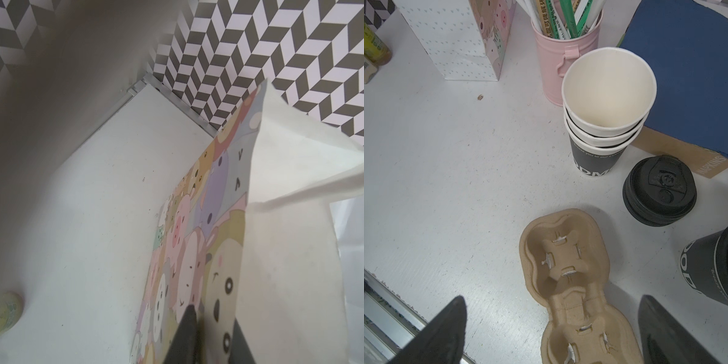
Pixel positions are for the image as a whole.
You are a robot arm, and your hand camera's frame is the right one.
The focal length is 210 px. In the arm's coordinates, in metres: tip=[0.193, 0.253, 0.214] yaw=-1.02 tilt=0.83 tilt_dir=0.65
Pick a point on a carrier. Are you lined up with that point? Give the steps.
Carrier: at (564, 276)
Going straight down, the gripper lands at: (557, 286)
Error right in the image ~ 0.009 m
Error up in the image ~ 0.010 m
Image right, in the arm's axes = (cos(yaw), sin(yaw)) = (cos(-1.02), sin(-1.02)) = (0.523, -0.852)
Image up, in the arm's axes = (-sin(yaw), cos(yaw)) = (0.852, 0.523)
Move = error right * image right + error up * image up = 0.009 * (0.523, -0.852) + 0.010 * (0.852, 0.523) = (0.013, -0.002) m
Goal = tip + move = (0.193, 0.253) + (0.013, -0.002) = (0.206, 0.251) m
Distance to move = sqrt(0.013**2 + (-0.002)**2) = 0.013 m
Lined up (within 0.02 m)? 0.013 < 0.02, so yes
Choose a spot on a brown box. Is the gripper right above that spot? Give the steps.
Brown box: at (679, 148)
Going straight down, the gripper lands at: (557, 286)
Error right in the image ~ 0.168 m
Error up in the image ~ 0.161 m
Image right, in the arm's axes = (cos(yaw), sin(yaw)) = (cos(-1.02), sin(-1.02)) = (0.523, -0.852)
Image up, in the arm's axes = (-sin(yaw), cos(yaw)) = (0.852, 0.523)
Move = error right * image right + error up * image up = 0.168 * (0.523, -0.852) + 0.161 * (0.852, 0.523) = (0.225, -0.059) m
Goal = tip + move = (0.193, 0.253) + (0.225, -0.059) = (0.418, 0.194) m
Distance to move = sqrt(0.225**2 + (-0.059)**2) = 0.233 m
Lined up (within 0.02 m)? 0.233 >= 0.02, so no
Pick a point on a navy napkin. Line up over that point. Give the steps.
Navy napkin: at (705, 71)
Going straight down, the gripper lands at: (557, 286)
Error right in the image ~ 0.212 m
Error up in the image ~ 0.258 m
Image right, in the arm's axes = (cos(yaw), sin(yaw)) = (cos(-1.02), sin(-1.02)) = (0.523, -0.852)
Image up, in the arm's axes = (-sin(yaw), cos(yaw)) = (0.852, 0.523)
Move = error right * image right + error up * image up = 0.212 * (0.523, -0.852) + 0.258 * (0.852, 0.523) = (0.331, -0.046) m
Goal = tip + move = (0.193, 0.253) + (0.331, -0.046) = (0.524, 0.207) m
Distance to move = sqrt(0.331**2 + (-0.046)**2) = 0.334 m
Lined up already (within 0.02 m)? 0.334 >= 0.02, so no
